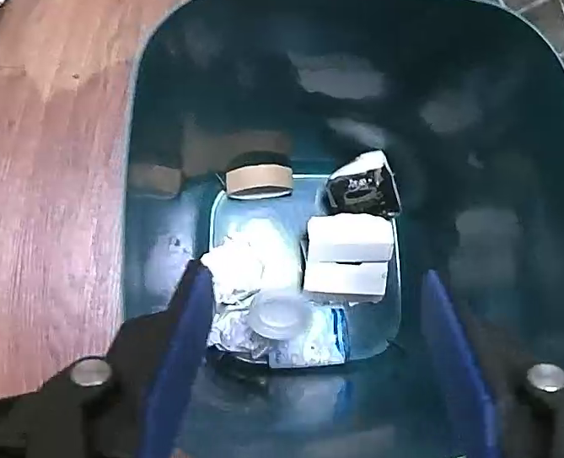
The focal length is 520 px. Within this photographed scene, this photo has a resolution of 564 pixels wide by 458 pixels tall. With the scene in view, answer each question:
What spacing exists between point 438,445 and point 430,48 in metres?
0.221

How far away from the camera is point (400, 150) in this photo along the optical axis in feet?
1.459

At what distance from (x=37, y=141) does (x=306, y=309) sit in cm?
32.3

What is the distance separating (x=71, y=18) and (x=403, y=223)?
43.0 centimetres

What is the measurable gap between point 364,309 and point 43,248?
0.320 metres

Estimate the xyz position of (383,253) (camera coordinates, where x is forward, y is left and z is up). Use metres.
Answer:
(0.449, -0.088, -0.022)

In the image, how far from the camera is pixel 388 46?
0.949 feet

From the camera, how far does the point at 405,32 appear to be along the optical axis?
27.2 centimetres

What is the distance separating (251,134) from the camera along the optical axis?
428 mm

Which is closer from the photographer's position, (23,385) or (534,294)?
(534,294)

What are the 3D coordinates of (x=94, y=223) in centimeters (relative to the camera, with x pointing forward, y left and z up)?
(49.1, 18.5, 0.1)

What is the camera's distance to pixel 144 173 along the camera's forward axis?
0.246 m

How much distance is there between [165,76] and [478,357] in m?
0.217

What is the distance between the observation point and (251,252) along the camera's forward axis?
1.537 feet

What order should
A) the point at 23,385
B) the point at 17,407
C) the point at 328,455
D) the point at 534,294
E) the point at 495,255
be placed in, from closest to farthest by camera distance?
the point at 17,407 → the point at 328,455 → the point at 534,294 → the point at 495,255 → the point at 23,385

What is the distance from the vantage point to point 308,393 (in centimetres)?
44.8

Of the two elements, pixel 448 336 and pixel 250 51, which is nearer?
pixel 448 336

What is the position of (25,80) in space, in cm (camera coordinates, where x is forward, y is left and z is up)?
(50.6, 28.6, 15.3)

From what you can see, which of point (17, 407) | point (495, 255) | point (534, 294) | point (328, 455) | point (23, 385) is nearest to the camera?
point (17, 407)

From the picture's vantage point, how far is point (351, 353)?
0.477 meters

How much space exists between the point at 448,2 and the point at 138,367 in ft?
0.777

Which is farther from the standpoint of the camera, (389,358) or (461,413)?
(389,358)

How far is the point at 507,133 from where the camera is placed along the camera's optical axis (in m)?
0.298
